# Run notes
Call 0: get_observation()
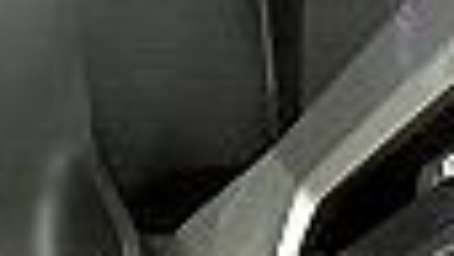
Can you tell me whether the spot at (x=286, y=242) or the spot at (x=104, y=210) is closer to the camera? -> the spot at (x=286, y=242)
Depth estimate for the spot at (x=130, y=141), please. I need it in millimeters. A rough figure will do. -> approximately 329 mm
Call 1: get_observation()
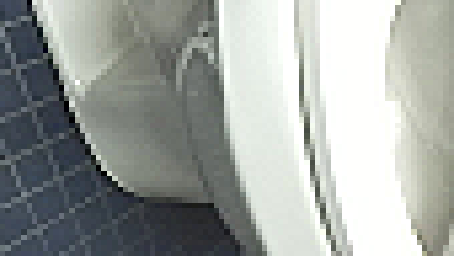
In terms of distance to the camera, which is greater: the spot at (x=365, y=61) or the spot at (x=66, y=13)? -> the spot at (x=66, y=13)
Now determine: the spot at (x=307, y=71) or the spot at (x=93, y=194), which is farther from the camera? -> the spot at (x=93, y=194)
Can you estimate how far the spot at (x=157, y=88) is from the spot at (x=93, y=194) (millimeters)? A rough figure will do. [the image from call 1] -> approximately 216 mm
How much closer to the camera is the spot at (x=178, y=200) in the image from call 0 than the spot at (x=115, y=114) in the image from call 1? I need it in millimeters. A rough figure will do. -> 223 mm
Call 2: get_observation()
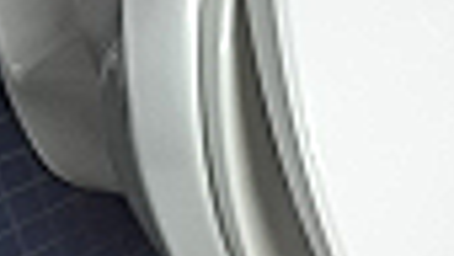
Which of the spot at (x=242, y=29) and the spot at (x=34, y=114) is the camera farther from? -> the spot at (x=34, y=114)
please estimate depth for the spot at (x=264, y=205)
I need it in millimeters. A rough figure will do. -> approximately 311 mm
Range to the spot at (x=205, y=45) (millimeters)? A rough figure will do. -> approximately 287 mm
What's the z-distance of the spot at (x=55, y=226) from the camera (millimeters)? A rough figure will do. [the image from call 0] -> approximately 253 mm
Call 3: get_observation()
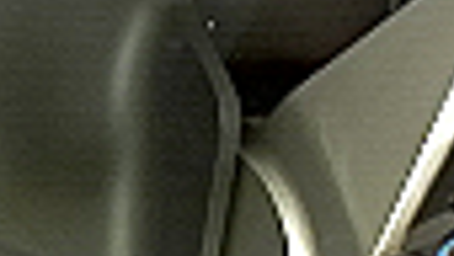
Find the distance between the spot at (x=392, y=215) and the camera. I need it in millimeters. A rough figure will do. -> approximately 175 mm
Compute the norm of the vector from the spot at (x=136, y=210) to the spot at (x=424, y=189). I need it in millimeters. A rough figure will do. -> approximately 125 mm
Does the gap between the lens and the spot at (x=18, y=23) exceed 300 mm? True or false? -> false
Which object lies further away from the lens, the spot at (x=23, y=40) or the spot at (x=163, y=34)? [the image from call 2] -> the spot at (x=23, y=40)
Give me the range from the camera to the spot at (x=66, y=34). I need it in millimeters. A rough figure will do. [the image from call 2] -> approximately 630 mm
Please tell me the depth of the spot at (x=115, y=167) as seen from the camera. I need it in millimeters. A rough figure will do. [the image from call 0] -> approximately 321 mm
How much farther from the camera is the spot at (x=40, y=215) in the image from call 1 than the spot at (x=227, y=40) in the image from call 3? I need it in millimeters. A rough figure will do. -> 307 mm
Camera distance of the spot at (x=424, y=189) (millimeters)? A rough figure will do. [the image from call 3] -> approximately 174 mm
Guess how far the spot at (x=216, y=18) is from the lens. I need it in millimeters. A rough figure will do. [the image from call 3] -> approximately 279 mm
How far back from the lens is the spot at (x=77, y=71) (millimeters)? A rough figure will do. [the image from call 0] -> approximately 266 mm
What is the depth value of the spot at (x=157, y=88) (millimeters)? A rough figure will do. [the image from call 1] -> approximately 522 mm
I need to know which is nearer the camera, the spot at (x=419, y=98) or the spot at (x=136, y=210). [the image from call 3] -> the spot at (x=419, y=98)
